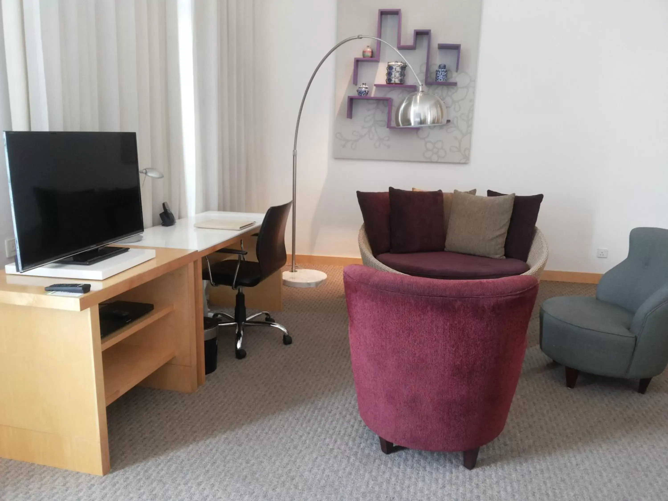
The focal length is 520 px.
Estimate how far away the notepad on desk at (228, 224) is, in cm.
318.2
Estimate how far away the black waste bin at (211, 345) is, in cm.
280.1
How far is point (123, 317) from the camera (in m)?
2.256
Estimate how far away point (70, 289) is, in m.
1.806
